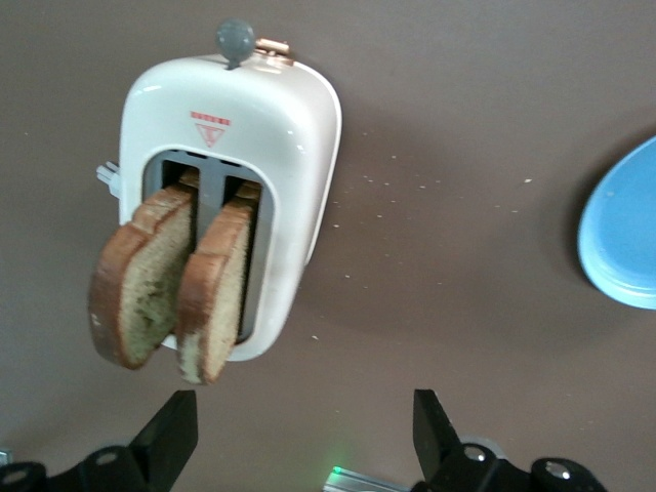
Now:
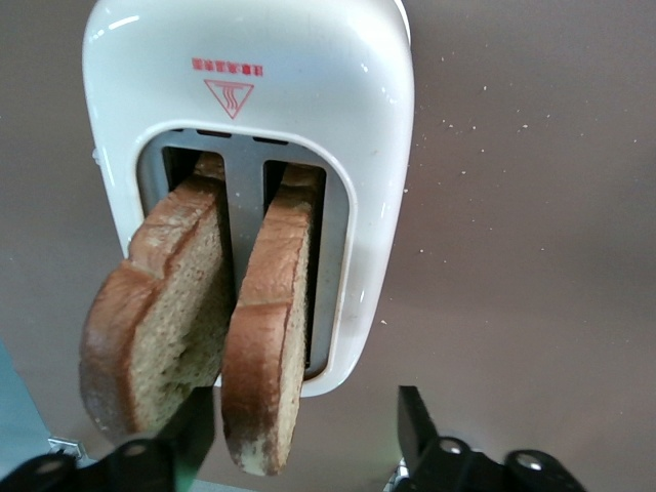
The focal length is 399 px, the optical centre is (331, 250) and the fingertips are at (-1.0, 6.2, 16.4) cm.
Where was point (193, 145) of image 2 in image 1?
[182, 160]
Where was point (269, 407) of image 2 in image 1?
[204, 310]
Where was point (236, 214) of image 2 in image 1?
[202, 209]
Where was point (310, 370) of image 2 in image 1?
[240, 337]
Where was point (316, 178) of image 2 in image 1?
[258, 193]
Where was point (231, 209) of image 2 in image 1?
[199, 205]
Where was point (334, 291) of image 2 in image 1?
[261, 269]
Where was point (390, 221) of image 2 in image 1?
[301, 222]
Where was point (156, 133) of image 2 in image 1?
[161, 151]
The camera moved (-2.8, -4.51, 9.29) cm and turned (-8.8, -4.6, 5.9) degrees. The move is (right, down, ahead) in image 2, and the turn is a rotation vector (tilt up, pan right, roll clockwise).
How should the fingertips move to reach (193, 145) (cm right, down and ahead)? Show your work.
Same point in image 1: (182, 160)
Lens distortion: small
Corrected for the turn = (182, 160) rotated by (8.8, 4.6, -5.9) degrees = (200, 111)
Parallax in y = 111 - 145 = -34 px
Pixels from centre = 111 - 250 = -139 px
Depth = (focal length * move down - pixels from centre * move ahead) / parallax = (399 * (-4.51) - (-139) * 9.29) / (-34) = (-1799.49 - (-1291.31)) / (-34) = -508.18 / (-34) = 14.9 cm
Right of the camera = (x - centre x) * depth / focal length = (193 - 331) * 14.9 / 399 = -5.2 cm
Down from the camera = (y - centre y) * depth / focal length = (145 - 250) * 14.9 / 399 = -3.9 cm
Offset = (right, down, depth) - fingertips = (-5.2, -3.9, 14.9) - (-1.0, 6.2, 16.4) = (-4.2, -10.1, -1.5) cm
Would closing now pinch that exact spot? no
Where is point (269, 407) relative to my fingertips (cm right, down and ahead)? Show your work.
Same point in image 1: (204, 310)
Lens distortion: small
Corrected for the turn = (204, 310) rotated by (8.8, 4.6, -5.9) degrees = (243, 258)
Parallax in y = 258 - 407 = -149 px
Pixels from centre = 258 - 250 = 8 px
Depth = (focal length * move down - pixels from centre * move ahead) / parallax = (399 * (-4.51) - 8 * 9.29) / (-149) = (-1799.49 - 74.32) / (-149) = -1873.81 / (-149) = 12.6 cm
Right of the camera = (x - centre x) * depth / focal length = (269 - 331) * 12.6 / 399 = -2.0 cm
Down from the camera = (y - centre y) * depth / focal length = (407 - 250) * 12.6 / 399 = 5.0 cm
Offset = (right, down, depth) - fingertips = (-2.0, 5.0, 12.6) - (-1.0, 6.2, 16.4) = (-1.0, -1.2, -3.8) cm
Would closing now pinch that exact spot? maybe
